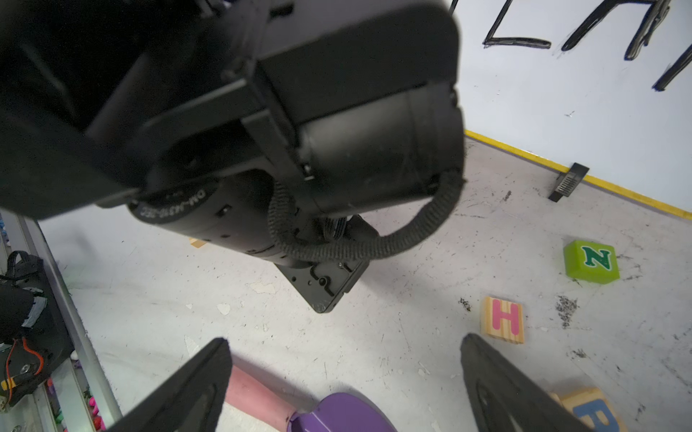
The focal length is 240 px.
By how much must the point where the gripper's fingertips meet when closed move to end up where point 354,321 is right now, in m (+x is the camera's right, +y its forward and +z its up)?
(0.012, 0.152, -0.053)

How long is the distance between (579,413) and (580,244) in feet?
0.421

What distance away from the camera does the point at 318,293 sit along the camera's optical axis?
164 mm

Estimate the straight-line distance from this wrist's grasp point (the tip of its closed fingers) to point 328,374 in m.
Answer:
0.162

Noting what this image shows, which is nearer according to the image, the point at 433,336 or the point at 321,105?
the point at 321,105

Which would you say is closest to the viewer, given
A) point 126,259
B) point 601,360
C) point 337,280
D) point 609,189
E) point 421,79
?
point 421,79

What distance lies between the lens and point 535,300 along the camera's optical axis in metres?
0.228

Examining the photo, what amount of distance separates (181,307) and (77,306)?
0.517 ft

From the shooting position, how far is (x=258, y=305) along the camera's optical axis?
27.3cm

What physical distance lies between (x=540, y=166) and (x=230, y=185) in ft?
1.154

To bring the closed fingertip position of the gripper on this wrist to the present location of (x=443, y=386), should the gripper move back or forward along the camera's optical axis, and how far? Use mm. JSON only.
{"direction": "forward", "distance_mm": 113}

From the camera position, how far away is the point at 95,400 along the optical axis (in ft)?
0.848

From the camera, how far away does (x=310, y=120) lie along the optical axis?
6.8cm

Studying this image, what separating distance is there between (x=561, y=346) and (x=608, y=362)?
32mm

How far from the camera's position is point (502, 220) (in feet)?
0.885

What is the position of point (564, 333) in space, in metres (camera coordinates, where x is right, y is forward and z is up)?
(0.195, 0.211, -0.100)

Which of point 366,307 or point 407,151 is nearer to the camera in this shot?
point 407,151

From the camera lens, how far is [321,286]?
0.540ft

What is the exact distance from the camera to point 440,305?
0.786 ft

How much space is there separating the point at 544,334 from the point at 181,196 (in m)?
0.288

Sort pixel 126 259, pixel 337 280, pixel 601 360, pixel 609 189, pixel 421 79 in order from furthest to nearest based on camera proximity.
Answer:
1. pixel 126 259
2. pixel 609 189
3. pixel 601 360
4. pixel 337 280
5. pixel 421 79

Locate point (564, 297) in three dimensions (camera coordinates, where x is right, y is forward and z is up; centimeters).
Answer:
(20.7, 22.4, -7.4)

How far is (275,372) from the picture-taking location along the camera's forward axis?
0.237 m

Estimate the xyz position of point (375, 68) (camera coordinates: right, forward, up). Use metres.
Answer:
(0.008, 0.057, 0.032)

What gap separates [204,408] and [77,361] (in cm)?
34.8

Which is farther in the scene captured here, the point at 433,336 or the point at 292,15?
the point at 433,336

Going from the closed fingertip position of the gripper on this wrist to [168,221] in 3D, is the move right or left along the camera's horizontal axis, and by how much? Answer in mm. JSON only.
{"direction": "left", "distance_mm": 58}
